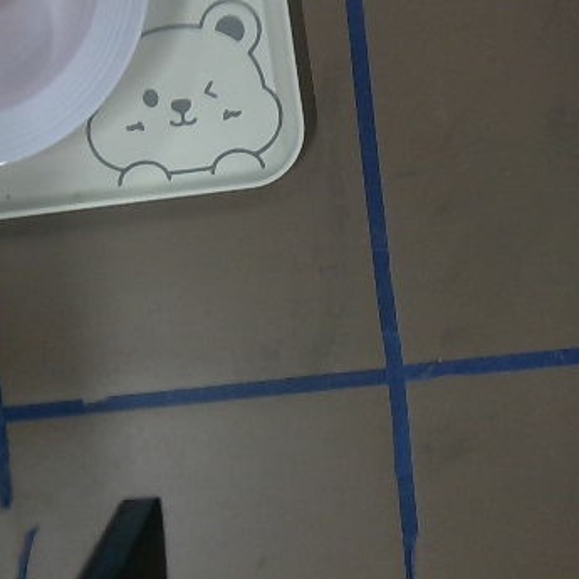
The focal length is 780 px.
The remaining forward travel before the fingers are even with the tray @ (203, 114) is 31.5 cm.
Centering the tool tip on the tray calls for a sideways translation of 9.3 cm to the left.
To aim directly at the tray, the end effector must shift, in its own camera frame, up.
